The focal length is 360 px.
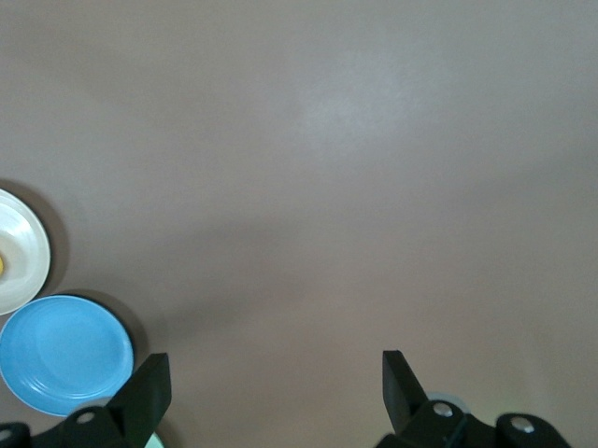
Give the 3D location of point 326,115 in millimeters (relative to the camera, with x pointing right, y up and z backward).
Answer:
(36, 160, -523)

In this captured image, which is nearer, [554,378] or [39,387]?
[39,387]

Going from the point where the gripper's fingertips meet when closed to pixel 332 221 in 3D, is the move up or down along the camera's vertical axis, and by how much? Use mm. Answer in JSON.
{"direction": "up", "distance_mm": 66}

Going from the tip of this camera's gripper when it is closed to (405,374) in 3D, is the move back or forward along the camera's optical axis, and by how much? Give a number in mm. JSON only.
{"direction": "back", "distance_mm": 38}

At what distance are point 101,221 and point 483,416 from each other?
27.63 inches

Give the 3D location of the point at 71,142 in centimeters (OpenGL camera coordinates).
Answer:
(-32.7, 11.8, -50.9)

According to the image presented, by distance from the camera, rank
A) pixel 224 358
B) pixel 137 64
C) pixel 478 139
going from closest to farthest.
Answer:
pixel 137 64 → pixel 478 139 → pixel 224 358

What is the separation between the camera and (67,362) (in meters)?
0.549

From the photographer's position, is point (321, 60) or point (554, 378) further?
point (554, 378)

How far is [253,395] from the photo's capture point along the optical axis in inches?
23.15

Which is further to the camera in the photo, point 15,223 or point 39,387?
point 39,387

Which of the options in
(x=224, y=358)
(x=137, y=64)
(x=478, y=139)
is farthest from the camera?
(x=224, y=358)

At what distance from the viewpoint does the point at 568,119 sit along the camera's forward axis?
540 millimetres

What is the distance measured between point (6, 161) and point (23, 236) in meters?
0.108

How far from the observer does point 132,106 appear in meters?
0.507

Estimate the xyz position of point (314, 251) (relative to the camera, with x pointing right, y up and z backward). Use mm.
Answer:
(20, -40, -555)

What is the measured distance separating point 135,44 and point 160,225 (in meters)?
0.254

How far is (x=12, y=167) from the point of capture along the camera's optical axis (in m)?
0.509

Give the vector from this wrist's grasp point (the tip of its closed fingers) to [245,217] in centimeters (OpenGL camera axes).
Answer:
(-7.3, 7.1, -37.8)

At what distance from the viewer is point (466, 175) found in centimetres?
54.7

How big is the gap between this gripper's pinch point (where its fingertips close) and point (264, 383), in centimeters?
46.8

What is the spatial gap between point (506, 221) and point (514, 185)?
0.188 ft

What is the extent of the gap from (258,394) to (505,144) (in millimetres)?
553

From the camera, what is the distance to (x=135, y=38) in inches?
19.38

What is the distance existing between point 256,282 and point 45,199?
1.080 ft

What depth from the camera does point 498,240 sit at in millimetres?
567

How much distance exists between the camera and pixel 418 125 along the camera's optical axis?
0.531m
